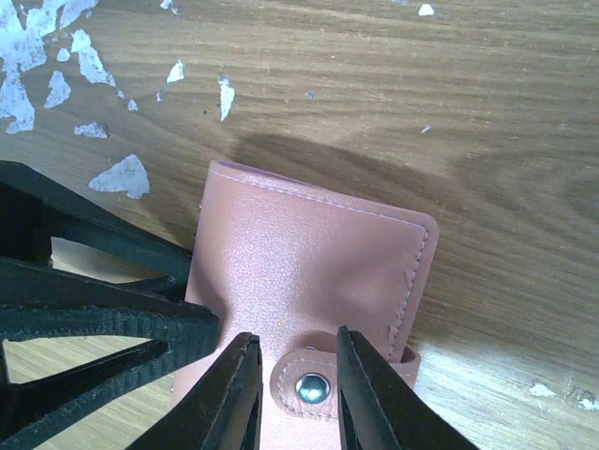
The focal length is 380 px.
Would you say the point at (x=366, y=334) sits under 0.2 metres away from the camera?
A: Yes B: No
A
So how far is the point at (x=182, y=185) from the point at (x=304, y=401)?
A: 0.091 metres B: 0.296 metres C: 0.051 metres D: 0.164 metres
A
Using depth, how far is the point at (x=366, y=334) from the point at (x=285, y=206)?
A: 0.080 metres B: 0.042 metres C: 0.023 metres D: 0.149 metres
B
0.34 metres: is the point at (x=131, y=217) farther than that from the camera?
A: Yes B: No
B
